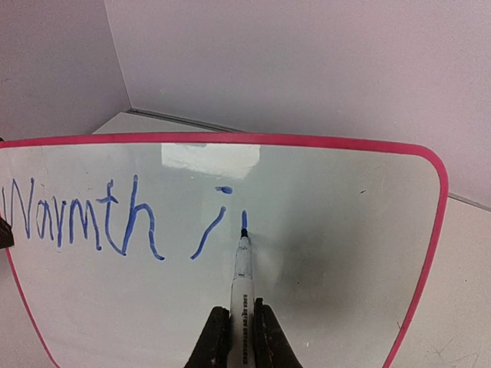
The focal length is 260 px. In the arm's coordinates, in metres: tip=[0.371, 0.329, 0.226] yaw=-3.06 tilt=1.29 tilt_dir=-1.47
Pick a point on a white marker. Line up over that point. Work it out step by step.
White marker: at (241, 356)
Where the gripper would land: (245, 316)
Offset right in the image ≈ -0.001 m
Offset up in the image ≈ -0.019 m
Image right, in the arm's axes = (cos(yaw), sin(yaw)) = (cos(-3.06), sin(-3.06)) = (-0.997, -0.082)
Image up, in the arm's axes = (-sin(yaw), cos(yaw)) = (0.082, -0.997)
Move = offset right × image right + offset up × image up = -0.001 × (-0.997, -0.082) + (-0.019) × (0.082, -0.997) = (-0.001, 0.019) m
Goal = tip + move = (0.371, 0.329) + (-0.001, 0.019) = (0.370, 0.348) m
Distance to move = √((-0.001)² + 0.019²) = 0.019 m
Lined up before the move (within 0.02 m)? 0.019 < 0.02, so yes
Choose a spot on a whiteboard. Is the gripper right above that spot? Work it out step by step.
Whiteboard: at (121, 293)
Where the gripper would land: (245, 316)
Offset right in the image ≈ -0.089 m
Offset up in the image ≈ 0.034 m
Image right, in the arm's axes = (cos(yaw), sin(yaw)) = (cos(-3.06), sin(-3.06)) = (-0.997, -0.082)
Image up, in the arm's axes = (-sin(yaw), cos(yaw)) = (0.082, -0.997)
Move = offset right × image right + offset up × image up = -0.089 × (-0.997, -0.082) + 0.034 × (0.082, -0.997) = (0.092, -0.027) m
Goal = tip + move = (0.371, 0.329) + (0.092, -0.027) = (0.463, 0.302) m
Distance to move = √(0.092² + (-0.027)²) = 0.096 m
Lined up (within 0.02 m)? 0.096 ≥ 0.02, so no
